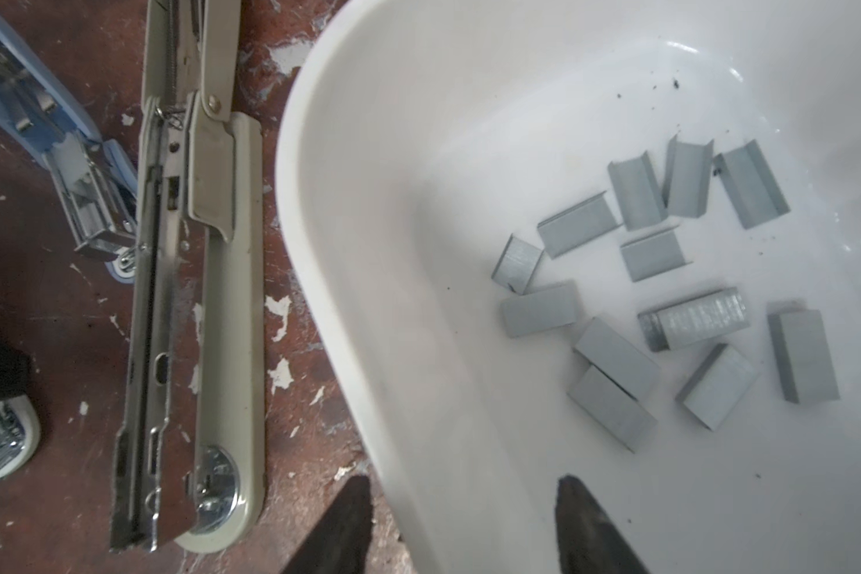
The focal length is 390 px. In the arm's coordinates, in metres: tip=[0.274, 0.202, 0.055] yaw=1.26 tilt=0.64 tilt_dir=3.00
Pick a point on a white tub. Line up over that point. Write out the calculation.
White tub: at (839, 38)
Spot straight below the gripper: (454, 494)
Offset right in the image ≈ 0.108 m
Offset up in the image ≈ 0.112 m
Image right, in the arm's axes = (cos(yaw), sin(yaw)) = (cos(1.26), sin(1.26)) = (0.306, 0.952)
Image up, in the arm's axes = (-sin(yaw), cos(yaw)) = (-0.952, 0.306)
Move = offset right × image right + offset up × image up = 0.108 × (0.306, 0.952) + 0.112 × (-0.952, 0.306) = (-0.074, 0.137) m
New position = tip + move = (0.274, 0.202) + (-0.074, 0.137) = (0.200, 0.339) m
Length of the move = √((-0.074)² + 0.137²) = 0.156 m
Already lined up (within 0.02 m)? 0.156 ≥ 0.02, so no
